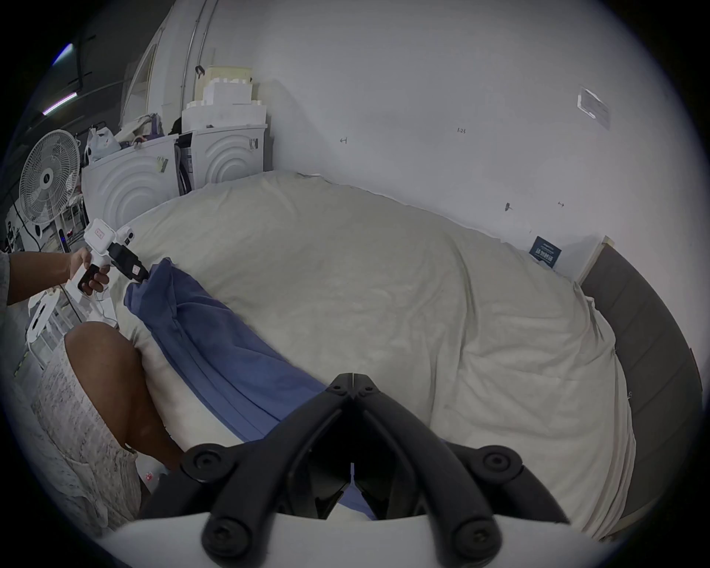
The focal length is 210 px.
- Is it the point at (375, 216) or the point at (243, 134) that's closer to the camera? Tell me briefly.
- The point at (375, 216) is nearer the lens.
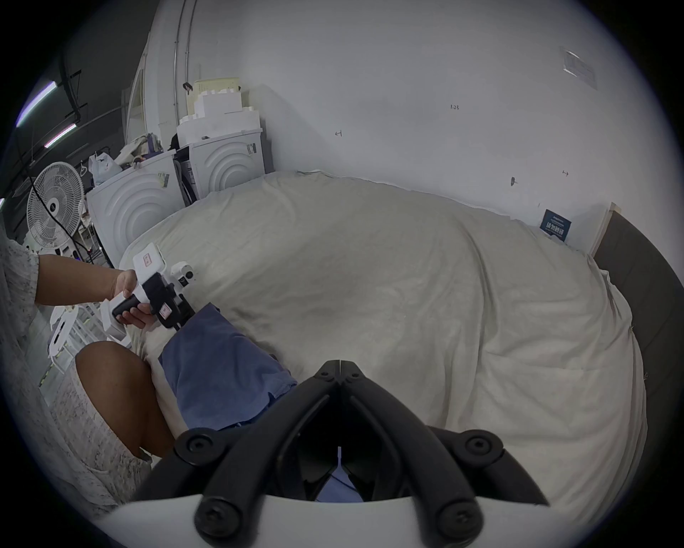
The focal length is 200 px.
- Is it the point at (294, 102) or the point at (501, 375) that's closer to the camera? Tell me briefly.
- The point at (501, 375) is nearer the lens.
